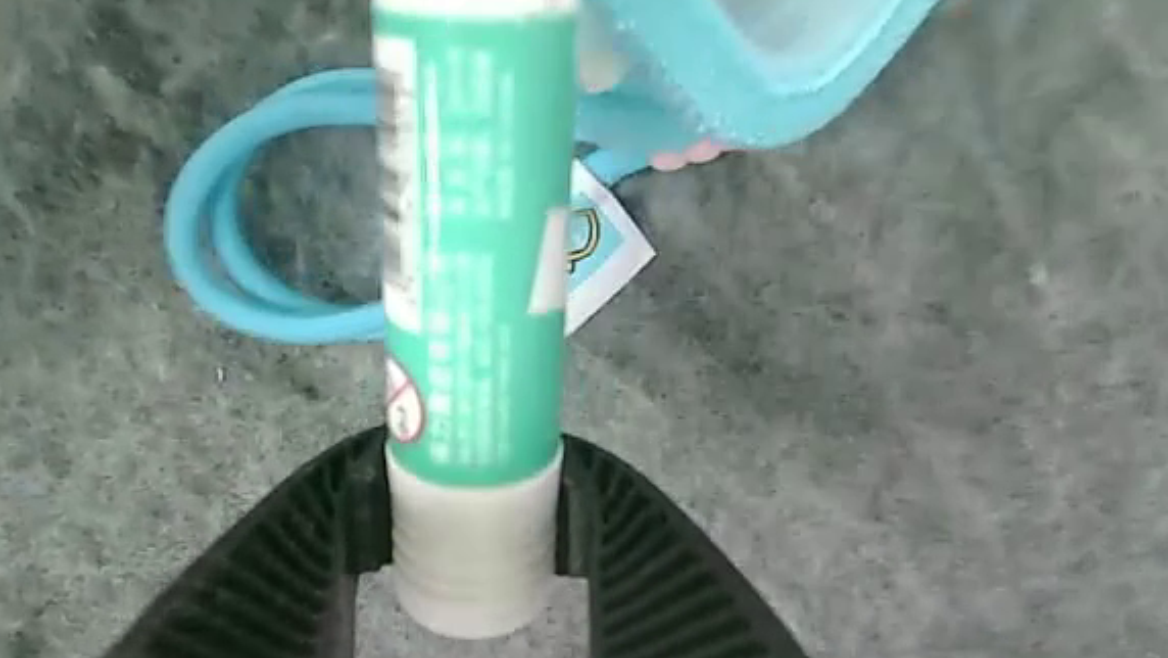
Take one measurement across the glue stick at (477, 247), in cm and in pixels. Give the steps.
True span ≈ 2.0 cm
Opposite edges: (386, 247), (566, 247)
Span in pixels = 566 - 386 = 180 px
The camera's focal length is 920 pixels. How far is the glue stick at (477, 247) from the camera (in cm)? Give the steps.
Distance from the camera = focal length · true span / span in pixels = 920 · 2.0 / 180 = 10.2 cm
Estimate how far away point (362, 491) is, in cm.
11.3
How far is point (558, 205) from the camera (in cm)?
9.8
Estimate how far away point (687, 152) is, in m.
0.164
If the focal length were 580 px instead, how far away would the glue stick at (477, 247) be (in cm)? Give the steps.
Distance from the camera = focal length · true span / span in pixels = 580 · 2.0 / 180 = 6.4 cm
